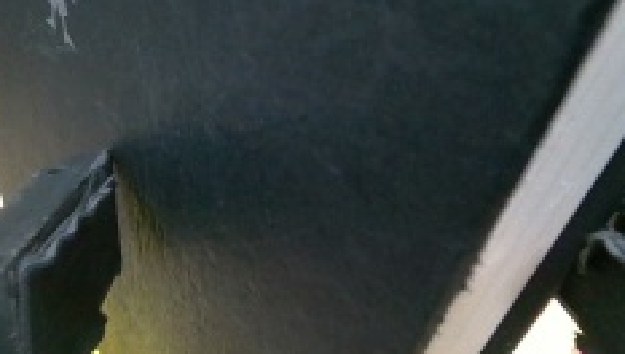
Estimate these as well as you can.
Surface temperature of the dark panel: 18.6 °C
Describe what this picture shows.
A blurry close-up of a dark surface with a pale strip running diagonally on the right, dark gripper-like parts at the left and right edges, and a yellowish glow at the lower left.

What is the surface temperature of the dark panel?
The dark panel's surface temperature is given as 18.6 °C.

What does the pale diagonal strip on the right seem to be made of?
It could be wood, metal or plastic, but the picture is too blurry to be sure.

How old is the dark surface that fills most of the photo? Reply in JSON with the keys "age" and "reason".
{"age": null, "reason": "The photo does not show how old the surface is."}

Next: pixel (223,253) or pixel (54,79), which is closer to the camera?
pixel (223,253)

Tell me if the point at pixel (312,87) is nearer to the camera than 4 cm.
nope

